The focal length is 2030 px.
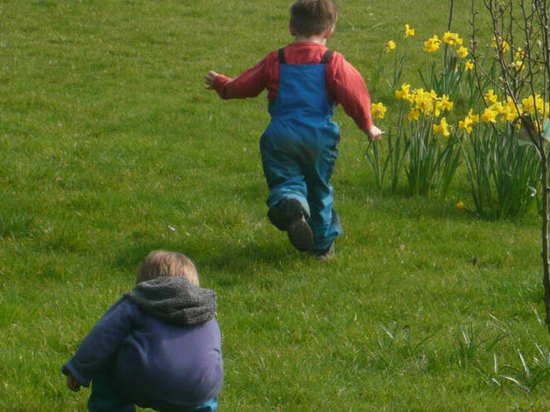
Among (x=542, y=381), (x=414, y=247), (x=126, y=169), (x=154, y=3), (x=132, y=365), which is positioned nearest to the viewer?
(x=132, y=365)

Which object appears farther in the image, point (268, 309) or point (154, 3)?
point (154, 3)

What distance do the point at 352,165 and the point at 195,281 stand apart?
9295mm

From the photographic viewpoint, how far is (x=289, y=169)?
12383 mm

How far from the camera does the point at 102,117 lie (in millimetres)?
19313

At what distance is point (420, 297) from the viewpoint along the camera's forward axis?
11625 millimetres

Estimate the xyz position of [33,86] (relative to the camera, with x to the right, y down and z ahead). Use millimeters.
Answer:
(-2554, -1270, 21451)

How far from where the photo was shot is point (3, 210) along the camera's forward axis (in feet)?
44.9

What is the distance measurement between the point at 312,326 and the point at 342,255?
2.33 meters

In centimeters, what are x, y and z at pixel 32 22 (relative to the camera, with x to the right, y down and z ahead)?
(-317, -239, 2644)

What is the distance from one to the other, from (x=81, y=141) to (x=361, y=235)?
171 inches

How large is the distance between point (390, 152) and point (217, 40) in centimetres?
1073

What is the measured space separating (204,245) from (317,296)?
1.75 m

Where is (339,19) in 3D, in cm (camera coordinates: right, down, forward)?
(91, -264, 2868)

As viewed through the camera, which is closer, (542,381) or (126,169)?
(542,381)

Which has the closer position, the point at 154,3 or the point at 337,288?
the point at 337,288

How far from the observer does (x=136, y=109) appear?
2000 cm

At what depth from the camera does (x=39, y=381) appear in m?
9.25

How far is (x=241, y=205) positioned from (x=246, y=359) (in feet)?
15.9

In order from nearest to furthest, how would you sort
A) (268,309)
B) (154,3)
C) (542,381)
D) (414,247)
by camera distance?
(542,381) < (268,309) < (414,247) < (154,3)

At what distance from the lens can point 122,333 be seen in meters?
7.98

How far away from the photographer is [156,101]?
2080 centimetres

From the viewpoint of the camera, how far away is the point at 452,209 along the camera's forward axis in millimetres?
15207
